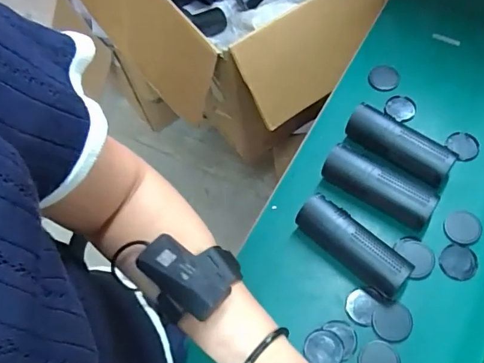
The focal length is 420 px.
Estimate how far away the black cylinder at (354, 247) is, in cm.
57.1
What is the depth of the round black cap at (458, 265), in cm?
58.2
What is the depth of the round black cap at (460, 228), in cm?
60.3
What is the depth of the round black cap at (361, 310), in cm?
56.4
